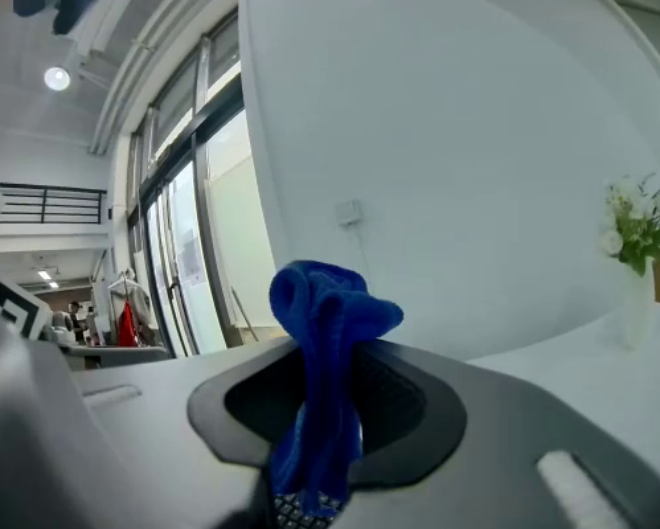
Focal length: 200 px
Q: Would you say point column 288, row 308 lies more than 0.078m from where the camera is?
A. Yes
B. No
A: A
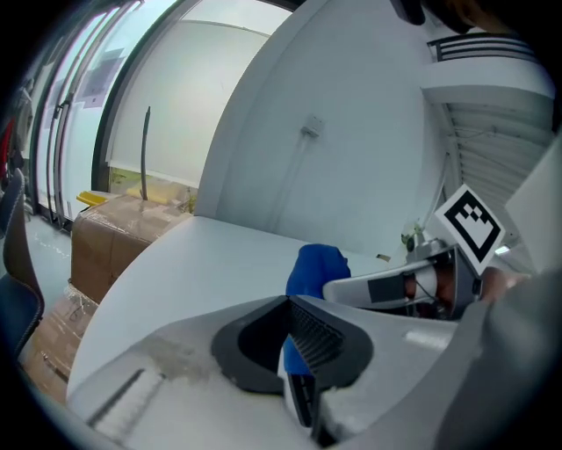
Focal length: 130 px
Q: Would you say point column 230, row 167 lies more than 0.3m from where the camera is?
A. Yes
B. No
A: A
